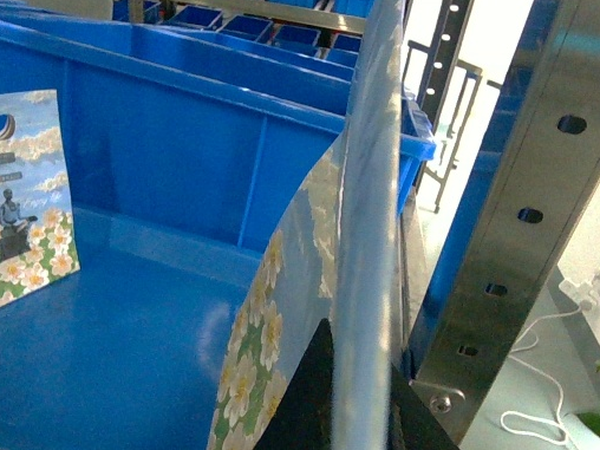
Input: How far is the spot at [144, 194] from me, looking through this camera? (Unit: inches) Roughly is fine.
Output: 18in or so.
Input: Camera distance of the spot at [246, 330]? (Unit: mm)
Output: 194mm.
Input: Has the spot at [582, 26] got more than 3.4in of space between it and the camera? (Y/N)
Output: Y
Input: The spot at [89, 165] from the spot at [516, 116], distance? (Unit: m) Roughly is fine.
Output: My estimate is 0.39m.
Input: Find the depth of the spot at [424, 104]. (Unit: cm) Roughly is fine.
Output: The camera is 87cm from the spot at [424, 104].
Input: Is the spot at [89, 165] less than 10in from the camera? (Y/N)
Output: N
